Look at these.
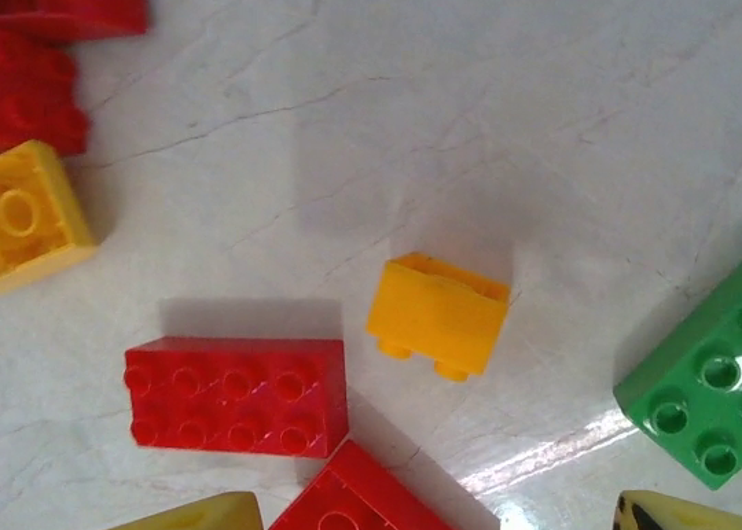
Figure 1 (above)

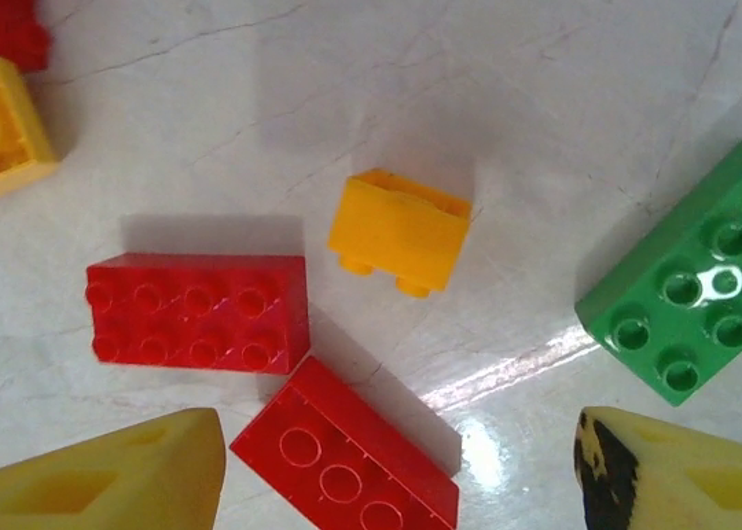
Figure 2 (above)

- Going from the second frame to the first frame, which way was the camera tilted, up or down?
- up
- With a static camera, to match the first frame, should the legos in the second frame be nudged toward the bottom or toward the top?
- toward the bottom
